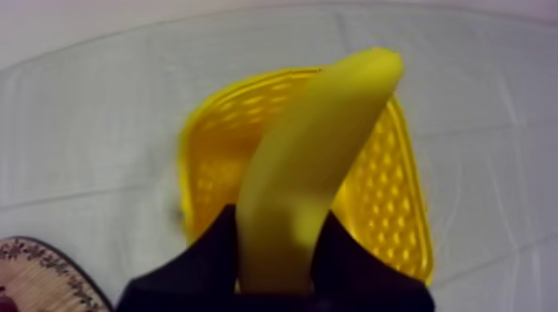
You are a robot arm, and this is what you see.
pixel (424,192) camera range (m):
0.347
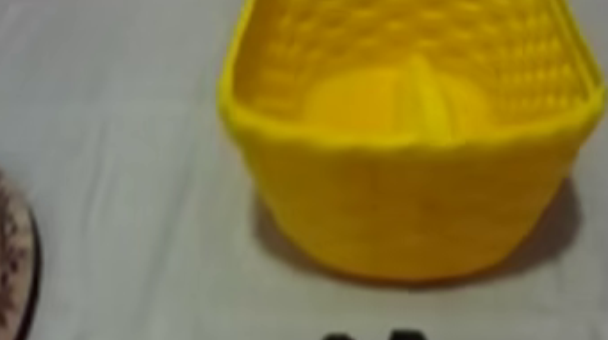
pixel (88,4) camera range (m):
0.619
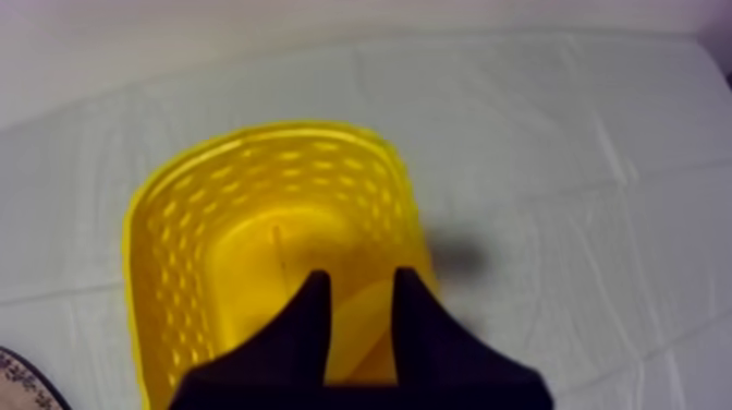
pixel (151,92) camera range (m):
0.372
